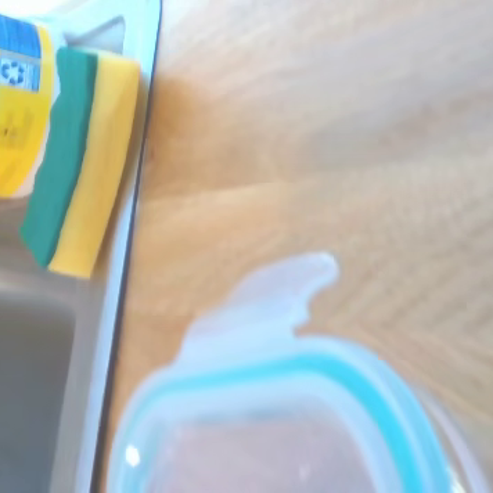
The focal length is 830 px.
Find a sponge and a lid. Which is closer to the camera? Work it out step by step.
Sponge: at (93, 108), depth ~ 39.7 cm
Lid: at (263, 409), depth ~ 18.8 cm
Compare the depths: 18.8 < 39.7
Closer to the camera: lid
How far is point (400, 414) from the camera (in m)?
0.156
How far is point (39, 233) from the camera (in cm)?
40.6
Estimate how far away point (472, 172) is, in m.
0.246
